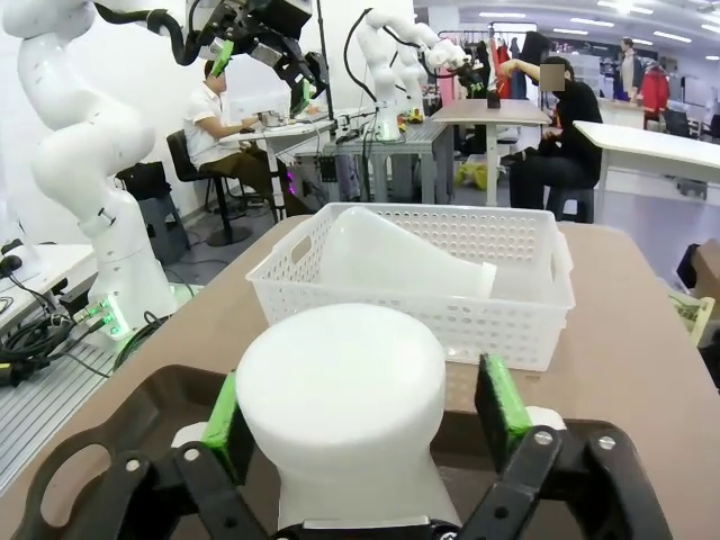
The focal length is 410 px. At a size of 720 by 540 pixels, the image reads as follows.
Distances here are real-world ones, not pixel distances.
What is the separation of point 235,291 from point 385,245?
0.717 feet

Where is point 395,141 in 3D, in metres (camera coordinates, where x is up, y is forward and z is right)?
(0.734, 2.075, 0.181)

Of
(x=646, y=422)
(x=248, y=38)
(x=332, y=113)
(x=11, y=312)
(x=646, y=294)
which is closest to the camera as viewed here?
(x=646, y=422)

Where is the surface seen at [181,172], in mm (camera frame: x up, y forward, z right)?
(790, 2745, -1328)

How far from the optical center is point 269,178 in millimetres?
2575

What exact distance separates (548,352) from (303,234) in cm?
29.1

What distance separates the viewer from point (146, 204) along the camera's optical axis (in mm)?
2568

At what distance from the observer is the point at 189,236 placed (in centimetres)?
325.9

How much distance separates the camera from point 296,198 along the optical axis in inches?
114.15

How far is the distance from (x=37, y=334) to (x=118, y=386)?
56.5 cm

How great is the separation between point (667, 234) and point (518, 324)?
313.0cm

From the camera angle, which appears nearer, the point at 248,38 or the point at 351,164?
the point at 248,38

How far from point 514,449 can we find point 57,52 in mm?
839

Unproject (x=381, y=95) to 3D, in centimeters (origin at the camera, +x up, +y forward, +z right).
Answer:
(100.4, 206.3, 11.3)

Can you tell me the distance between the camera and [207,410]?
317 mm

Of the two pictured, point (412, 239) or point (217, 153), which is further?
point (217, 153)

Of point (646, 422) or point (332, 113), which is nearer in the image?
point (646, 422)

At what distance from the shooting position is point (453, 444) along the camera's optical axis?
0.261 meters

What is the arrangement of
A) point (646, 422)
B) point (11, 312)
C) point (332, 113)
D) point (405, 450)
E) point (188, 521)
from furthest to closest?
point (332, 113) > point (11, 312) > point (646, 422) > point (188, 521) > point (405, 450)

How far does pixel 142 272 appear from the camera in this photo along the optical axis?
65.6cm

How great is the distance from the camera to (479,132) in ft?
12.446

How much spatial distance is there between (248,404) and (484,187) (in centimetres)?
370.2

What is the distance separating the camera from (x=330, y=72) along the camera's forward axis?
2384 mm
